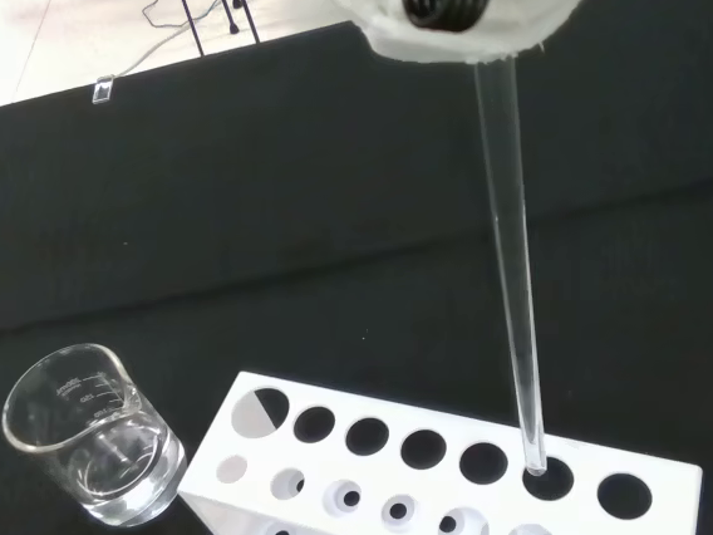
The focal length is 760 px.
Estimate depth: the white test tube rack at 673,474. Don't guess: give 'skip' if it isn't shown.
32.1 cm
